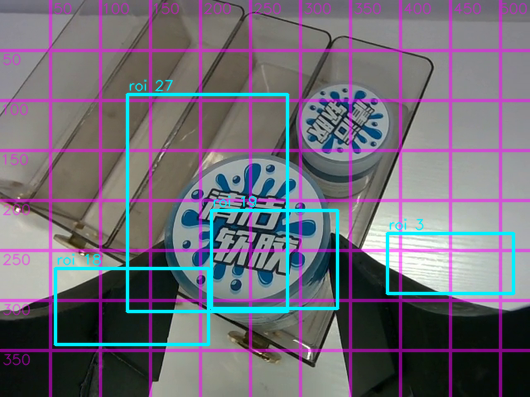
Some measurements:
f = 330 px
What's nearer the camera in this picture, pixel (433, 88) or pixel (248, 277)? pixel (248, 277)
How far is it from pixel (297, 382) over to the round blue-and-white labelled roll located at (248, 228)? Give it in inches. around 7 in
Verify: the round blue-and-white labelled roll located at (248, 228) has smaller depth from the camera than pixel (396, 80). yes
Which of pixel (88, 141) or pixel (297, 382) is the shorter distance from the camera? pixel (297, 382)
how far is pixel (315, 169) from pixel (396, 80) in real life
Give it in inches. around 5 in
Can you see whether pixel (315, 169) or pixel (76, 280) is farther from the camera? pixel (76, 280)
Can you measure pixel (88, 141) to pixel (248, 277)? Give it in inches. around 9 in
